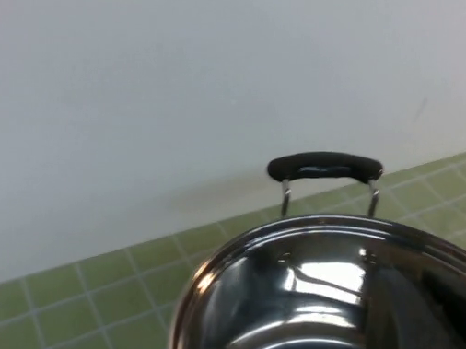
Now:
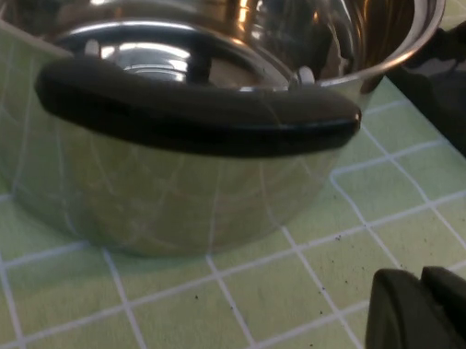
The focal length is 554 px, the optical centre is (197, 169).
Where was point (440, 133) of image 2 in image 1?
out of view
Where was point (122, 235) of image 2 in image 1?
out of view
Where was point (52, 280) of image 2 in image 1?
out of view
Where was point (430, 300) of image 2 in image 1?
on the gripper
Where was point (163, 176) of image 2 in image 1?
out of view
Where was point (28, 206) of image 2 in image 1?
out of view
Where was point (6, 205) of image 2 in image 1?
out of view
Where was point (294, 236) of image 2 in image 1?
out of view
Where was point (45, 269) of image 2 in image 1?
out of view
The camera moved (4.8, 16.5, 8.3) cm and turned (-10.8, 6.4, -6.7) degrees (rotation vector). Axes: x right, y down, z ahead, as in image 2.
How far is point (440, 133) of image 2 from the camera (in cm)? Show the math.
In image 1: out of view, so can't triangulate
Depth: about 39.3 cm
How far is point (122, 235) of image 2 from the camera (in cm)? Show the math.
In image 1: out of view, so can't triangulate
Depth: about 26.4 cm
